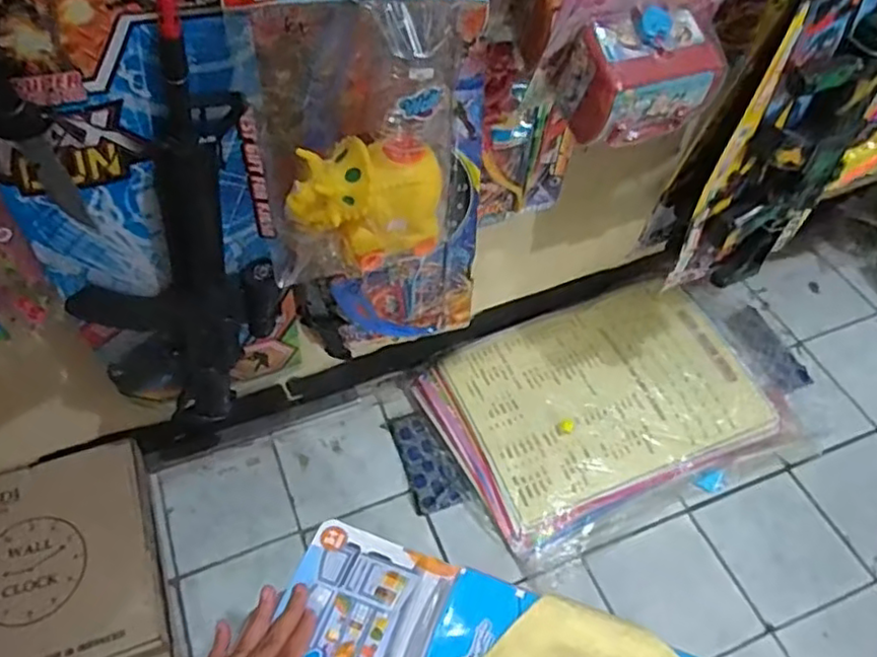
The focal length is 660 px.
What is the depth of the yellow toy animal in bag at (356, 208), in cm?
64.4
